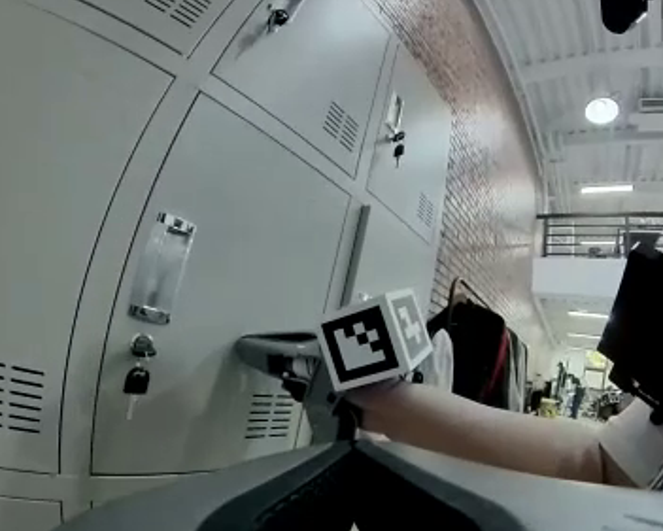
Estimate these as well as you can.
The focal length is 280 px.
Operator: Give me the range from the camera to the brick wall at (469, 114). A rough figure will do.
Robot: Roughly 220 centimetres.
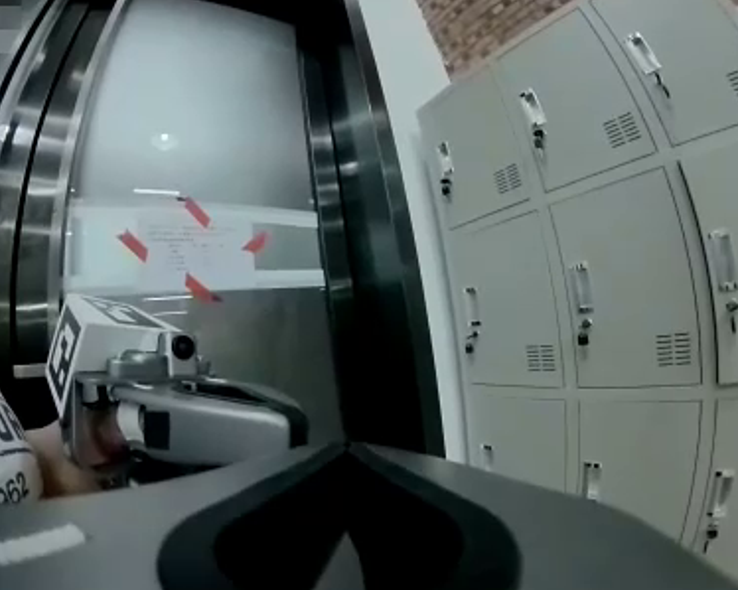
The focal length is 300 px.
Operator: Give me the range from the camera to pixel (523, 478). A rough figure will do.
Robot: Roughly 67 centimetres.
